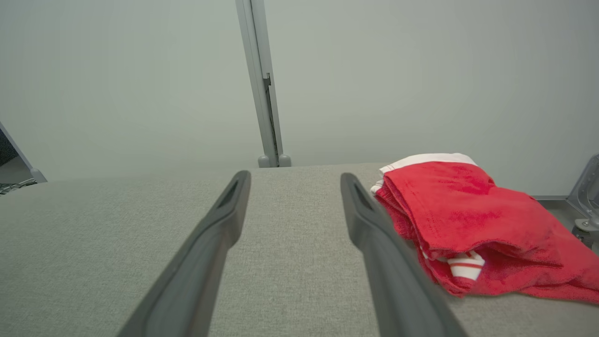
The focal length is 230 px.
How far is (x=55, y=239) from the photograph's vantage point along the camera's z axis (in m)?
0.323

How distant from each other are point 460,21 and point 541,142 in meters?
0.451

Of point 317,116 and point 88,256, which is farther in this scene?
point 317,116

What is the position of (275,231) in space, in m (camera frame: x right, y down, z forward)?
(-0.030, 0.088, 0.302)

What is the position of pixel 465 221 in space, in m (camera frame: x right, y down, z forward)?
(0.165, 0.055, 0.220)

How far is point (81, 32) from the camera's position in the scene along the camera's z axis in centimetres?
60.6

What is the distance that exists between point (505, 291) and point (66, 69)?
1.089 metres

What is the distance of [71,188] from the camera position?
482mm

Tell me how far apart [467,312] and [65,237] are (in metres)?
0.522

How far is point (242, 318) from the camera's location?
21.4cm

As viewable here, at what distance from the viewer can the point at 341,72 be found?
1.982 feet

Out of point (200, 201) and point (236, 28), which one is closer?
point (200, 201)

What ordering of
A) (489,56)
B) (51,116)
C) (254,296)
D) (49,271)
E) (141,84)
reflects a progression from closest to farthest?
1. (254,296)
2. (49,271)
3. (489,56)
4. (141,84)
5. (51,116)

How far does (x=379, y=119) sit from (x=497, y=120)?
0.328 metres

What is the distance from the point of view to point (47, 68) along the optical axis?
66.3 centimetres

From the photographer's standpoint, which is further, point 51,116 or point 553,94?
point 51,116

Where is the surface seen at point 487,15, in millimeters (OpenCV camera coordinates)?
(437, -345, 504)

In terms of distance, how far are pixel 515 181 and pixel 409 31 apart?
1.973ft

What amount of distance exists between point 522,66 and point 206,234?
80.9 cm

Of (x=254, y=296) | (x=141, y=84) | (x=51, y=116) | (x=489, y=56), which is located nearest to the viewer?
(x=254, y=296)

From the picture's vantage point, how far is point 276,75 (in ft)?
2.048

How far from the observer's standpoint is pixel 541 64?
54.0cm

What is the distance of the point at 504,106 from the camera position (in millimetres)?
603
